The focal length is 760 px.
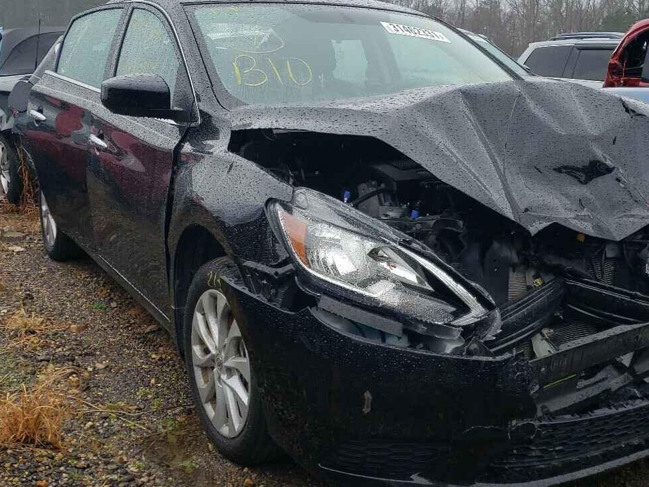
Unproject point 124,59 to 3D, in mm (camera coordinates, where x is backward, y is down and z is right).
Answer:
(-3686, -880, -949)

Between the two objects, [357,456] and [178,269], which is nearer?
[357,456]

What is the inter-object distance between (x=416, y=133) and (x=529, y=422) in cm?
92

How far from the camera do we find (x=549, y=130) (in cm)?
248

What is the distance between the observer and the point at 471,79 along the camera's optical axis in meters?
3.39

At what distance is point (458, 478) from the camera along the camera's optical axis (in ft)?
6.60

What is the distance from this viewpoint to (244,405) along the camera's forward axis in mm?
2481

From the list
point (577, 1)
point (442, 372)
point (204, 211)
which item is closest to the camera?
point (442, 372)

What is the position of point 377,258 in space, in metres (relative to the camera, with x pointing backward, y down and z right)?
(-2.04, 0.04, 0.14)

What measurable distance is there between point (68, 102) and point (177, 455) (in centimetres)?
220

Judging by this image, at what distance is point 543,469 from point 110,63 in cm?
286

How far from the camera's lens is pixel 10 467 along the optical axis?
2655 mm

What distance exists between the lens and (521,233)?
2.32 m

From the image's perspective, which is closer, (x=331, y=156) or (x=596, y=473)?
(x=596, y=473)

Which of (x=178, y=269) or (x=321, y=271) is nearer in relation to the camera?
(x=321, y=271)

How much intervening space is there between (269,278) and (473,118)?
89cm

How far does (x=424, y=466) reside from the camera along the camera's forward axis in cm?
202

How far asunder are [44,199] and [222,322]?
2.77m

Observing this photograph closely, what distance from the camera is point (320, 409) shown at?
2.04m

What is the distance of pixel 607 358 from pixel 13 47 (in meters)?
7.02

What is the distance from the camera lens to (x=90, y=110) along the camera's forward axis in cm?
382

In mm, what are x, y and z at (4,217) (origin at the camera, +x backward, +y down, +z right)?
(-6439, -215, -2613)

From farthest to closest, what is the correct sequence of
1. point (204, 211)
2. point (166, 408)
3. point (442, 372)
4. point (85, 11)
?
point (85, 11), point (166, 408), point (204, 211), point (442, 372)
